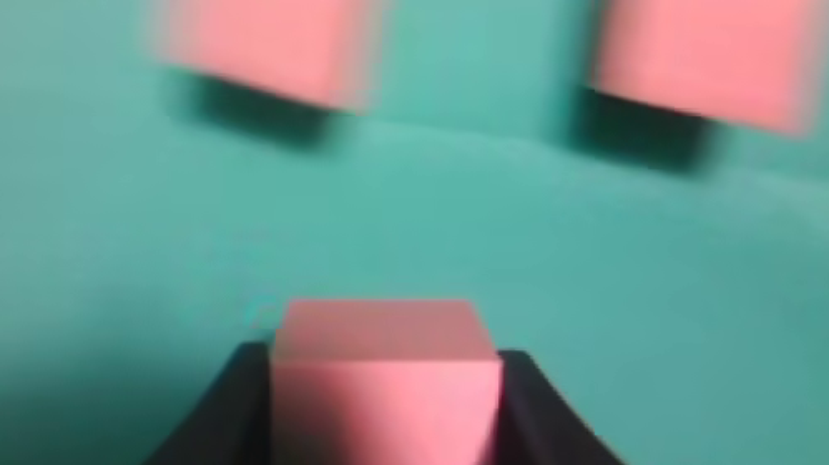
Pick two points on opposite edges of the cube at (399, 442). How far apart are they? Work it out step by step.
Real span ≈ 2.8 cm
Opposite edges: (272, 441), (491, 443)
Apparent span = √((491 − 272)² + (443 − 441)²) = 219 px
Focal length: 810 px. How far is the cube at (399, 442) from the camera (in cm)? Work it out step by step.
Distance from the camera = focal length × real span ÷ apparent span = 810 × 2.8 ÷ 219 = 10.4 cm
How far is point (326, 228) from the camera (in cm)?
19.0
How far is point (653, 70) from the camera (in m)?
0.153
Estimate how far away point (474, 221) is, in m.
0.188
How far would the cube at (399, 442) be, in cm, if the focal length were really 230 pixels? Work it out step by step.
Distance from the camera = focal length × real span ÷ apparent span = 230 × 2.8 ÷ 219 = 2.9 cm
